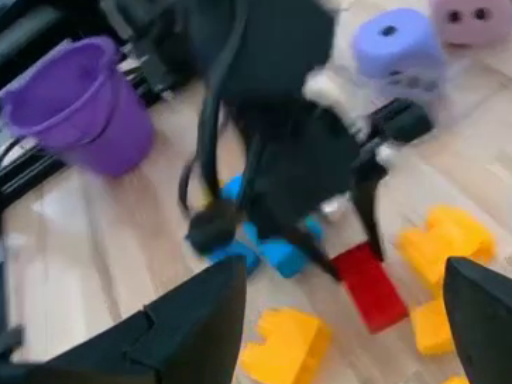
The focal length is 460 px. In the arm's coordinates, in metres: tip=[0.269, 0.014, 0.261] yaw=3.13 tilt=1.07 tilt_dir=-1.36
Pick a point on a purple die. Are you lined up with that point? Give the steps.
Purple die: pixel (398, 54)
Going straight down, the gripper lands: below the image
Gap right in the image ≈ 0.013 m
Gap up in the image ≈ 0.330 m
Image right, in the arm's axes = (cos(yaw), sin(yaw)) = (cos(3.13), sin(3.13)) = (-1.000, 0.012)
Image up, in the arm's axes = (-sin(yaw), cos(yaw)) = (-0.012, -1.000)
Move = gap right × image right + gap up × image up = 0.013 × (-1.000, 0.012) + 0.330 × (-0.012, -1.000) = (-0.017, -0.330) m
Goal = tip + move = (0.269, 0.014) + (-0.017, -0.330) = (0.252, -0.316) m
Length of the move = √((-0.017)² + (-0.330)²) = 0.330 m
Lined up (within 0.02 m)? 0.330 ≥ 0.02, so no
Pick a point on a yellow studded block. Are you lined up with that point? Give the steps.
Yellow studded block: pixel (279, 362)
Going straight down, the gripper lands: below the image
Gap right in the image ≈ -0.128 m
Gap up in the image ≈ 0.070 m
Image right, in the arm's axes = (cos(yaw), sin(yaw)) = (cos(3.13), sin(3.13)) = (-1.000, 0.012)
Image up, in the arm's axes = (-sin(yaw), cos(yaw)) = (-0.012, -1.000)
Move = gap right × image right + gap up × image up = -0.128 × (-1.000, 0.012) + 0.070 × (-0.012, -1.000) = (0.127, -0.072) m
Goal = tip + move = (0.269, 0.014) + (0.127, -0.072) = (0.396, -0.058) m
Length of the move = √(0.127² + (-0.072)²) = 0.146 m
Lined up (within 0.02 m)? 0.146 ≥ 0.02, so no
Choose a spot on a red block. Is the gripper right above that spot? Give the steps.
Red block: pixel (364, 277)
Going straight down, the gripper lands: below the image
Gap right in the image ≈ -0.045 m
Gap up in the image ≈ 0.112 m
Image right, in the arm's axes = (cos(yaw), sin(yaw)) = (cos(3.13), sin(3.13)) = (-1.000, 0.012)
Image up, in the arm's axes = (-sin(yaw), cos(yaw)) = (-0.012, -1.000)
Move = gap right × image right + gap up × image up = -0.045 × (-1.000, 0.012) + 0.112 × (-0.012, -1.000) = (0.044, -0.113) m
Goal = tip + move = (0.269, 0.014) + (0.044, -0.113) = (0.313, -0.099) m
Length of the move = √(0.044² + (-0.113)²) = 0.121 m
Lined up (within 0.02 m)? 0.121 ≥ 0.02, so no
